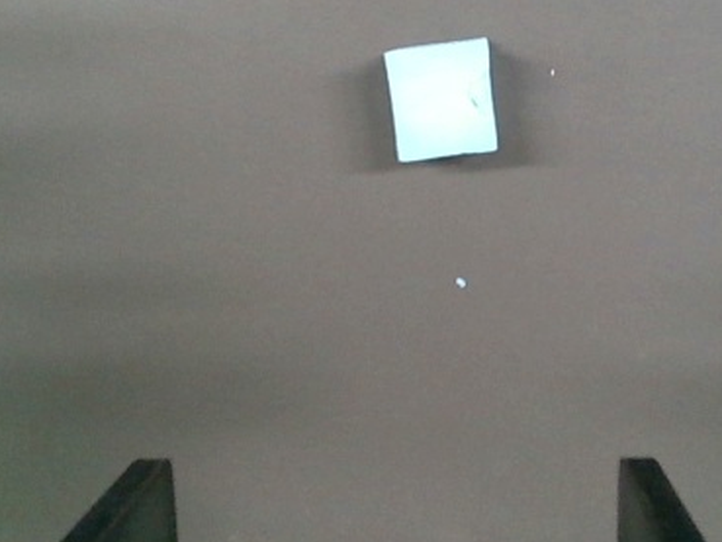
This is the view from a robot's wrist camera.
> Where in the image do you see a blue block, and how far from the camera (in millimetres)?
441,102, 413 mm
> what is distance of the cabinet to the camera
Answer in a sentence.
No cabinet in view, so I can't say.
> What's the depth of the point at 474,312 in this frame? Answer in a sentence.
The point at 474,312 sits 511 mm from the camera.
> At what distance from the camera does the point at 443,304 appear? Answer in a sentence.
The point at 443,304 is at a depth of 512 mm.
